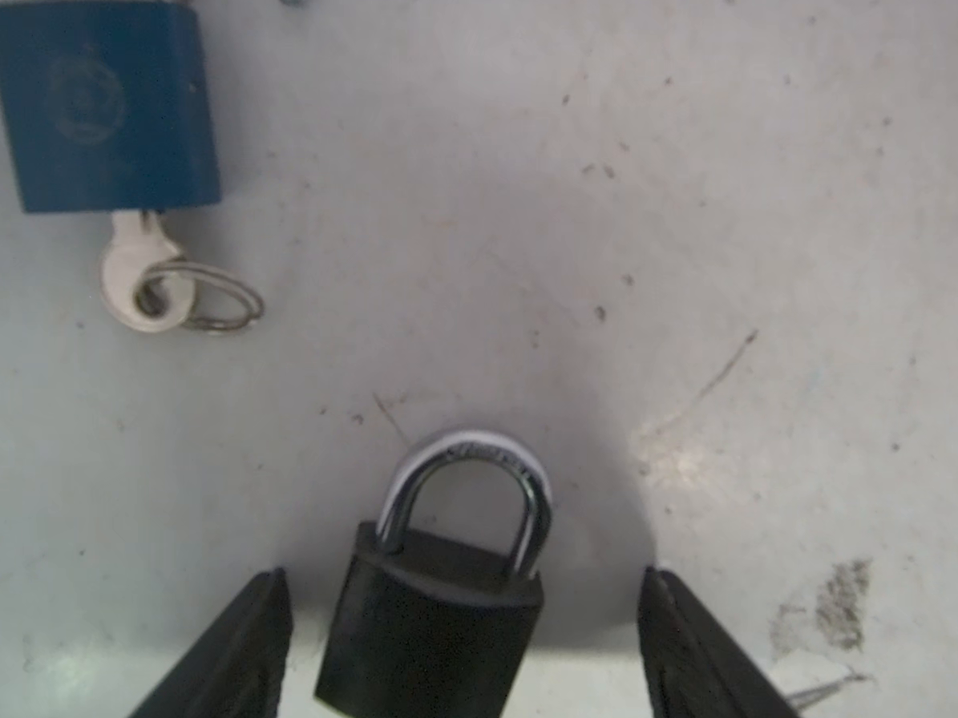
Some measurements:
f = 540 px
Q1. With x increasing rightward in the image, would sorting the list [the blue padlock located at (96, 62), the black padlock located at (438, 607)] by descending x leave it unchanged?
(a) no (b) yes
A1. (a) no

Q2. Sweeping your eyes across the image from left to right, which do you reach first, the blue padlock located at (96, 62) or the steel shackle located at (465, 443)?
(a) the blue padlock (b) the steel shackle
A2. (a) the blue padlock

